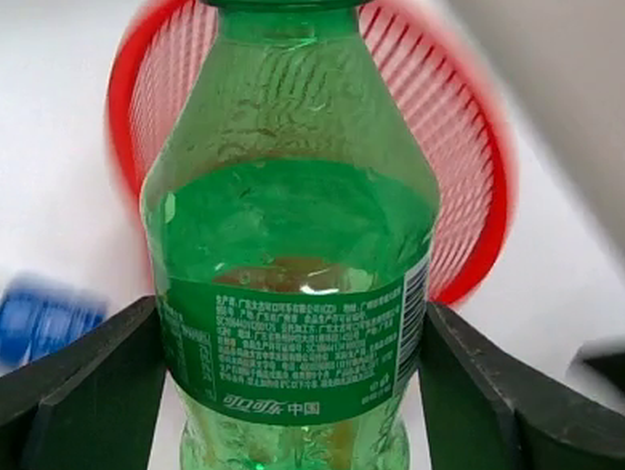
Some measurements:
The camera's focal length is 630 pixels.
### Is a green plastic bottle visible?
Yes.

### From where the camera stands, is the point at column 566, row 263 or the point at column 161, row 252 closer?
The point at column 161, row 252.

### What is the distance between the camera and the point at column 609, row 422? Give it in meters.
About 0.076 m.

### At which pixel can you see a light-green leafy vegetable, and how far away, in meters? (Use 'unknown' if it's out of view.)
unknown

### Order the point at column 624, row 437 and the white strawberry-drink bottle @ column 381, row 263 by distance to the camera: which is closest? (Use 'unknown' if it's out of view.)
unknown

